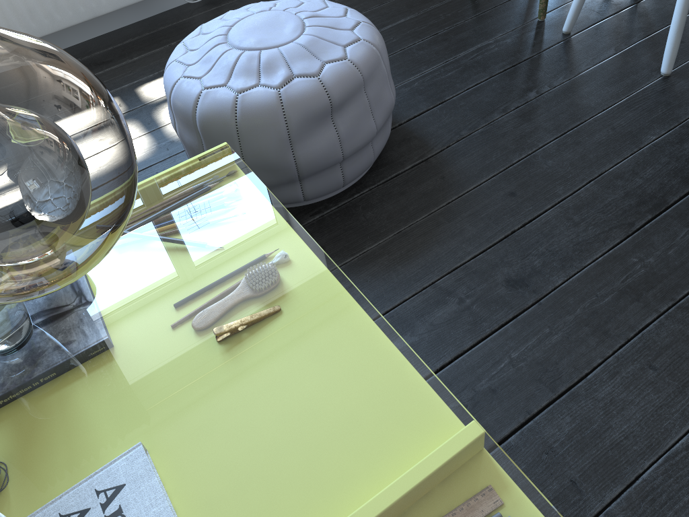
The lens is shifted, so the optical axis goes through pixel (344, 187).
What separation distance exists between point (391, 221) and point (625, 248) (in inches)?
21.3

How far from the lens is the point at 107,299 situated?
34.4 ft

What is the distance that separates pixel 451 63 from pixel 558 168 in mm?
608

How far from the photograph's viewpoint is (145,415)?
10192mm

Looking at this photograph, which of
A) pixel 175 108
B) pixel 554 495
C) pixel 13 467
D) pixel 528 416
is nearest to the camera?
pixel 554 495

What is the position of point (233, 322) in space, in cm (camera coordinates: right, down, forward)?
(-199, 241, 1058)

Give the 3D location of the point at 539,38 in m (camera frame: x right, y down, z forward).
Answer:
(0.67, -0.51, 2.04)

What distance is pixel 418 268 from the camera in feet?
4.47

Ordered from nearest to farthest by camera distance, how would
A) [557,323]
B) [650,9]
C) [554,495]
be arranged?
[554,495] → [557,323] → [650,9]

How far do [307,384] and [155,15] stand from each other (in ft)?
28.8

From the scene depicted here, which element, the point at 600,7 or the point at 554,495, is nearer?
the point at 554,495

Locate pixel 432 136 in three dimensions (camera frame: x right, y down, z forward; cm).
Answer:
(26, -15, 171)

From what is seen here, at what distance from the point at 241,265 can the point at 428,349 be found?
383 inches

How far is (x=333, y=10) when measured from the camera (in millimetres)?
1599

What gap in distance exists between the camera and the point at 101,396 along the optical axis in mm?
10176

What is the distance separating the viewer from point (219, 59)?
144 cm

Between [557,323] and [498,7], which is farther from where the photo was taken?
[498,7]

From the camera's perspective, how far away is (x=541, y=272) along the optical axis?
4.30 ft

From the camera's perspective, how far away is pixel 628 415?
41.6 inches

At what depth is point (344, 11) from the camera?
62.6 inches

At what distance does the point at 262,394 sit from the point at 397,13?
923 cm

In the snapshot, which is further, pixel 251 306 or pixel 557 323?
pixel 251 306

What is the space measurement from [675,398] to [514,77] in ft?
3.60
